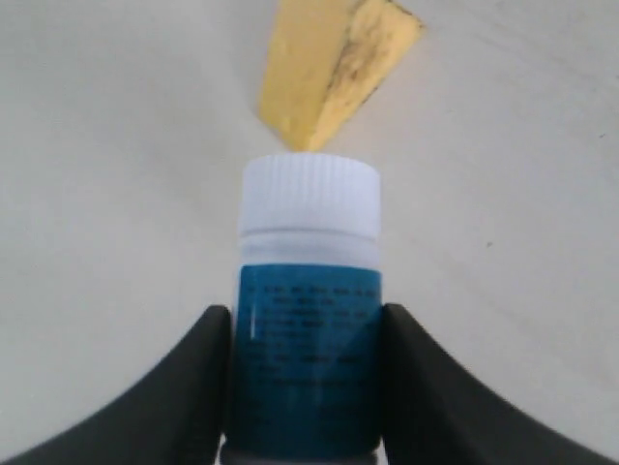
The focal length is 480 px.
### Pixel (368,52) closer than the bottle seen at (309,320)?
Nope.

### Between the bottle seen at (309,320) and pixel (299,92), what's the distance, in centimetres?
11.8 centimetres.

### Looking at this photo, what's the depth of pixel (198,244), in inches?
8.3 inches.

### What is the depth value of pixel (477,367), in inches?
6.3 inches.

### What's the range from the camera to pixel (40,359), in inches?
9.1 inches.

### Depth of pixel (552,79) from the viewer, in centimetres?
16.8 centimetres.

